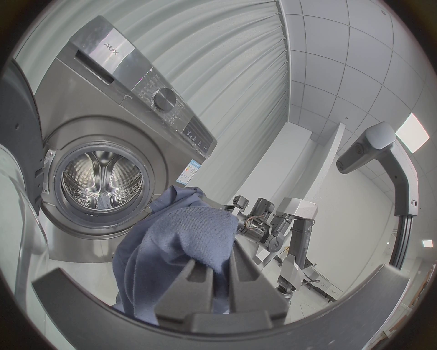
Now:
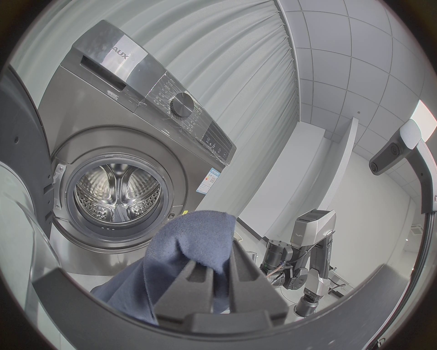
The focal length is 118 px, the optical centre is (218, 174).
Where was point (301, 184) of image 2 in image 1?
[284, 182]
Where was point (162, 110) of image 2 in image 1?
[146, 103]
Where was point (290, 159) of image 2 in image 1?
[275, 158]
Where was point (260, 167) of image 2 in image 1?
[244, 163]
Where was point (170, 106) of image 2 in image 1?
[153, 100]
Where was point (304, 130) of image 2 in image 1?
[291, 131]
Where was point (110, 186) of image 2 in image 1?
[95, 175]
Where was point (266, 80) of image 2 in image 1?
[257, 79]
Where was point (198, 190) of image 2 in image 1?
[178, 180]
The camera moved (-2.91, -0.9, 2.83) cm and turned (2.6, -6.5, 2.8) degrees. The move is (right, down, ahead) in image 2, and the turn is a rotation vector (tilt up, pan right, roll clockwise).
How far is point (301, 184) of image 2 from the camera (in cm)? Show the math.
In image 1: (284, 182)
Lens distortion: too large to triangulate
Depth by eye ≈ 225.9 cm
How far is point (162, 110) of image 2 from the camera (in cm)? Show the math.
In image 1: (146, 103)
Lens distortion: too large to triangulate
Depth by eye ≈ 23.3 cm
